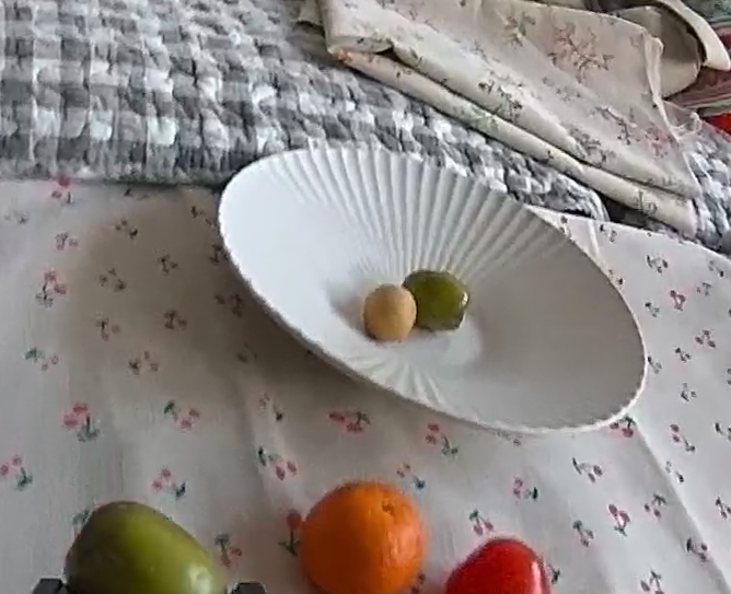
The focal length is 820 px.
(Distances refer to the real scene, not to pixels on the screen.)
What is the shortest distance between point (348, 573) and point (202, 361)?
12.1 cm

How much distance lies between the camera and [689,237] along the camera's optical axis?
0.599 meters

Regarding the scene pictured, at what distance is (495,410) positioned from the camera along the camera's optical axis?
34.2 cm

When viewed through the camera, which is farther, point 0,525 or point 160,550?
point 0,525

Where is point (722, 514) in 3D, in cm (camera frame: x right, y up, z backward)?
(18.8, -10.1, -37.9)

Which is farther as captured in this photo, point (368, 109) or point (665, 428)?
point (368, 109)

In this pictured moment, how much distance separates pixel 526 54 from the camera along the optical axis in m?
0.673

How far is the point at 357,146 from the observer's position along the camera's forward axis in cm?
48.3

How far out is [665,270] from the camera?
0.537 metres

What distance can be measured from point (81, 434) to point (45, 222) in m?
0.137

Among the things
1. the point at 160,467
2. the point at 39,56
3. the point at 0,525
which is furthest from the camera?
the point at 39,56

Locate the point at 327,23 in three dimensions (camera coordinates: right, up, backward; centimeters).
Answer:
(-1.9, 18.9, -54.6)

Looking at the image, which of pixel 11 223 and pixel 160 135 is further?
pixel 160 135

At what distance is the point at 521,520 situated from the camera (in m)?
0.326

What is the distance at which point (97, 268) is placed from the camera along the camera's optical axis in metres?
0.362

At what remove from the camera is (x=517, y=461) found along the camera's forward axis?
0.356 metres

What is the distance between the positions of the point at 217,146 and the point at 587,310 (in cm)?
21.7

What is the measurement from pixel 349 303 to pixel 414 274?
1.45 inches

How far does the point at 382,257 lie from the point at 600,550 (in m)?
0.189

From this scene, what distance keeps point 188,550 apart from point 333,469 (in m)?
0.174

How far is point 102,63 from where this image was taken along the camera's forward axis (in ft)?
1.406

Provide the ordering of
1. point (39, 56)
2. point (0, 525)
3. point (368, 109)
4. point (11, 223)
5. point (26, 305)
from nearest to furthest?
point (0, 525), point (26, 305), point (11, 223), point (39, 56), point (368, 109)

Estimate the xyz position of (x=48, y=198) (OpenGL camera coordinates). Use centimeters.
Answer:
(-16.0, 5.4, -39.6)
